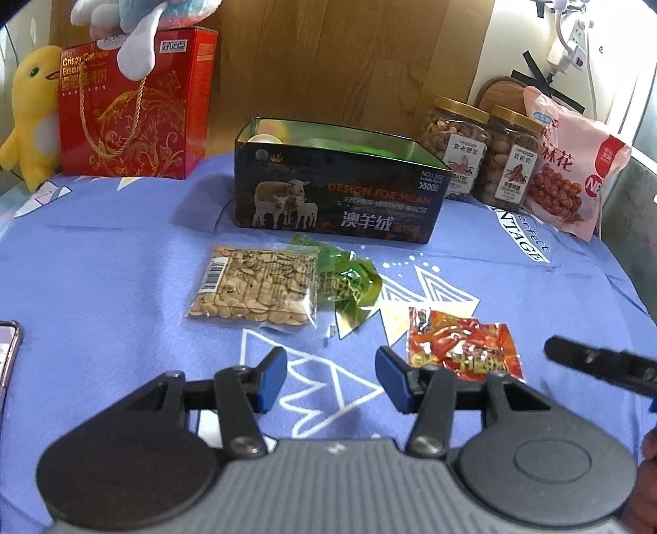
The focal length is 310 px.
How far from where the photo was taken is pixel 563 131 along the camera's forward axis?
1.171 ft

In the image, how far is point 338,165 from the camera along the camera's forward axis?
0.817 ft

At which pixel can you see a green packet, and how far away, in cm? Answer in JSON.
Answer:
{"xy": [347, 283], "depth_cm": 22.8}

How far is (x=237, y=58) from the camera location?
1.103ft

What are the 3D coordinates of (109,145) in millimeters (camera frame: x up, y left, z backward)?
(172, 284, -277)

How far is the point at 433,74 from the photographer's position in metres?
0.383

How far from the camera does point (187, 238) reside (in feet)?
0.813

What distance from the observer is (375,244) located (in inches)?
11.55

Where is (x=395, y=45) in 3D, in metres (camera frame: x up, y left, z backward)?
(0.350, -0.087, -0.345)

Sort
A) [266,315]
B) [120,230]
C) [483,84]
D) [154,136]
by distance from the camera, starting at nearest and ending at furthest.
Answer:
[266,315] < [120,230] < [154,136] < [483,84]

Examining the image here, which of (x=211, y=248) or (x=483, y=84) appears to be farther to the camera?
(x=483, y=84)

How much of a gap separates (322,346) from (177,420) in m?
0.137

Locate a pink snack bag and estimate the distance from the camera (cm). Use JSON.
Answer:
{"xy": [570, 169], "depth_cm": 37.7}

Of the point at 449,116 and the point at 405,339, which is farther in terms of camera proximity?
the point at 449,116

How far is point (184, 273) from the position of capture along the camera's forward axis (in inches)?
8.59

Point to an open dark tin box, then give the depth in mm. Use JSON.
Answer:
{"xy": [336, 192], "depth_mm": 266}

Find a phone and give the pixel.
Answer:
(8, 349)

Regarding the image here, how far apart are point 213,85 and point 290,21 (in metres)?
0.148

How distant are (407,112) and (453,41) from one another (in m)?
0.152

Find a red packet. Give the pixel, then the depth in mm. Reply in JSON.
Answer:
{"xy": [462, 346], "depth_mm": 209}

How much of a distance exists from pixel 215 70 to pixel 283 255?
1.103 feet

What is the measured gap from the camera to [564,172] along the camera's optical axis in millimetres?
386

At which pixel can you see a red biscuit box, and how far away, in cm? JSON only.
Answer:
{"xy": [135, 102], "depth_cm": 25.2}
